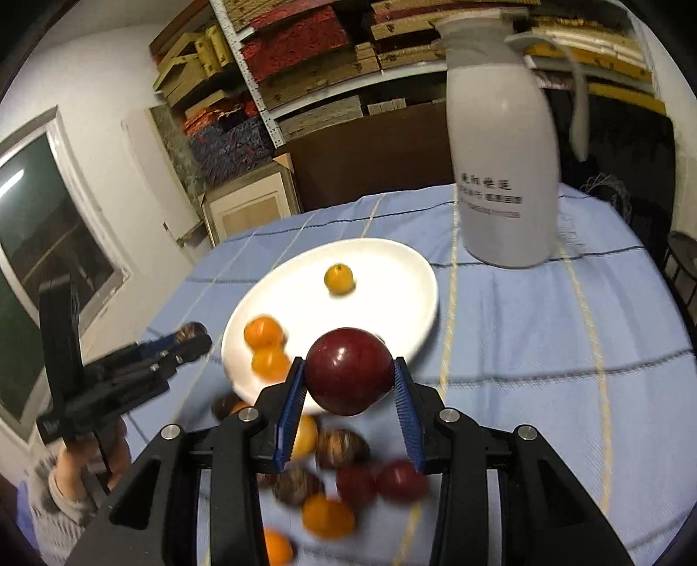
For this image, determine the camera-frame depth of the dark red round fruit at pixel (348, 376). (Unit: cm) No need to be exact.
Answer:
10 centimeters
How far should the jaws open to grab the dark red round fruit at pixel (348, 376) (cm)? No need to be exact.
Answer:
4 centimeters
